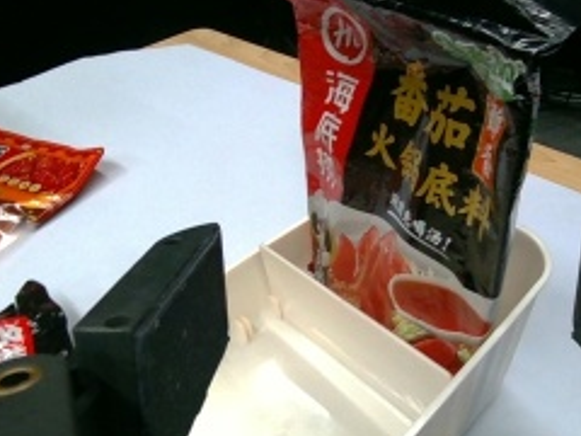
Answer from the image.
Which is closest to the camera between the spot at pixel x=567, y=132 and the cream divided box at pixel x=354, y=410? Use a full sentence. Measured from the camera, the closer of the spot at pixel x=567, y=132 and the cream divided box at pixel x=354, y=410 is the cream divided box at pixel x=354, y=410.
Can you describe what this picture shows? A black and red food pouch with Chinese writing stands in one section of a cream divided box on a white-covered table, with other packets at the left and dark gripper parts in the foreground.
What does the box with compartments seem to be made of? Smooth, hard plastic
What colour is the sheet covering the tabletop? The sheet on the table is white with a slightly bluish tint.
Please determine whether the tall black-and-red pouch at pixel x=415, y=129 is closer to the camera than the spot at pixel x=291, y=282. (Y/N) Y
